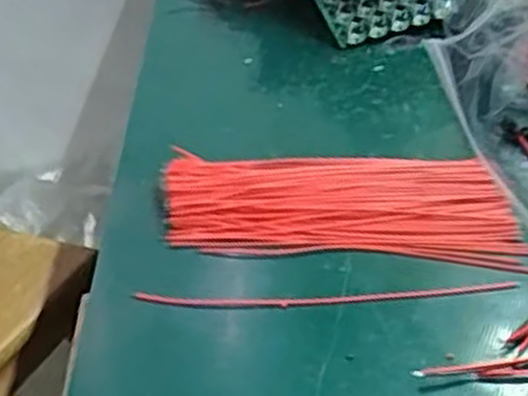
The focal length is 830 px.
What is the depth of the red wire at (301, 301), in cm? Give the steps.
Opposite edges: (139, 301), (513, 289)
Actual size ~ 17.0 cm
Size in the image = sqrt((513 - 139)**2 + (301 - 289)**2) = 374 px
Depth = focal length * actual size / size in the image = 830 * 17.0 / 374 = 37.7 cm
